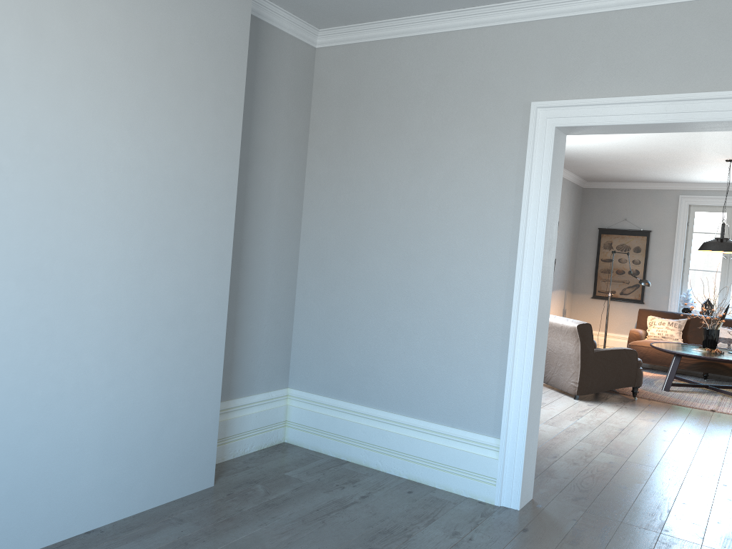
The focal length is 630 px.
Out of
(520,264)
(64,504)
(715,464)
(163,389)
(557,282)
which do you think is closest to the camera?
(64,504)

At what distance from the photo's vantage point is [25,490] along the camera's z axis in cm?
252

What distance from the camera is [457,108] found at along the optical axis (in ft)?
12.1

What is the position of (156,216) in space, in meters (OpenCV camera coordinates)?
(-0.97, -0.25, 2.94)

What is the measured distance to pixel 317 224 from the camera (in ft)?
13.8

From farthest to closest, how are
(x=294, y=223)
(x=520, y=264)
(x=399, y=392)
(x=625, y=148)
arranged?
(x=625, y=148) > (x=294, y=223) > (x=399, y=392) > (x=520, y=264)

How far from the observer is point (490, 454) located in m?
3.50

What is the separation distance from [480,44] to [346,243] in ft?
4.71

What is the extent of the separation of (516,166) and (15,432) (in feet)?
8.85

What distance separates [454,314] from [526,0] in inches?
69.0

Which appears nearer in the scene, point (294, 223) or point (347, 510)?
point (347, 510)

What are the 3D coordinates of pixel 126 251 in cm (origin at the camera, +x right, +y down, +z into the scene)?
(-106, -8, 282)

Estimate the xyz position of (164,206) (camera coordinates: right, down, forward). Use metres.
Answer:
(-0.94, -0.30, 2.97)

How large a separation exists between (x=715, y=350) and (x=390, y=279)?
525cm

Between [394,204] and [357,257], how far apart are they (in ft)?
1.37

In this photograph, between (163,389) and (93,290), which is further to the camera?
(163,389)

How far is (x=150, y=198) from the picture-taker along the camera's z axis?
2.90 meters

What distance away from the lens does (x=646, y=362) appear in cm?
854

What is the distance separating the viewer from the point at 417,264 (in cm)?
380

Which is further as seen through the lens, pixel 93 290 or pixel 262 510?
pixel 262 510

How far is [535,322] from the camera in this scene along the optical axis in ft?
11.1

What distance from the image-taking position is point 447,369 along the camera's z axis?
12.1 ft

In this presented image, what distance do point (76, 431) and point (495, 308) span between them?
217 centimetres
